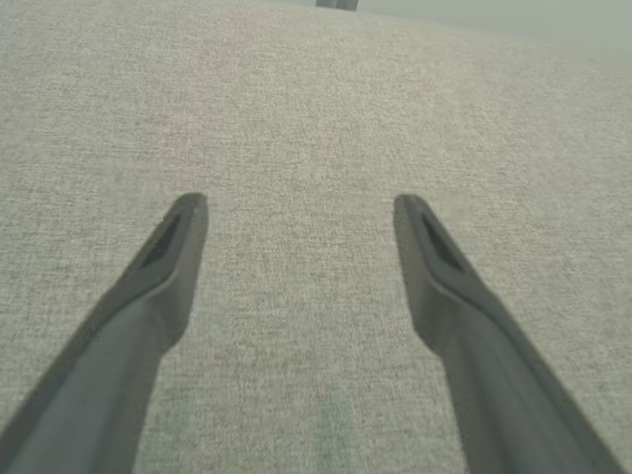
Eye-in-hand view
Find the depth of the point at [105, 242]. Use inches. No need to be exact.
7 inches
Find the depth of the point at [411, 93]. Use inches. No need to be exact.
11 inches
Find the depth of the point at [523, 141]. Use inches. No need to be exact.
11 inches
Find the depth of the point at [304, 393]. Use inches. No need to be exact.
6 inches
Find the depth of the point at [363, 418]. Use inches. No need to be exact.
6 inches
